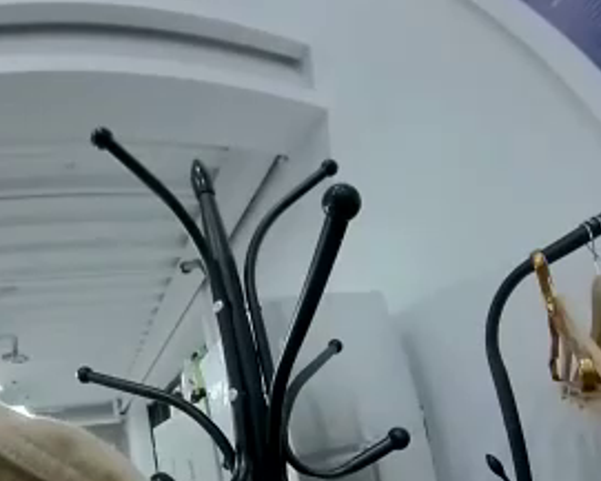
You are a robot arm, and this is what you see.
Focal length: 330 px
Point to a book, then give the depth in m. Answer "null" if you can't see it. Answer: null
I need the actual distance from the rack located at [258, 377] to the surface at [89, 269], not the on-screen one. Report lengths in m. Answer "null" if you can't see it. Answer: 1.96 m
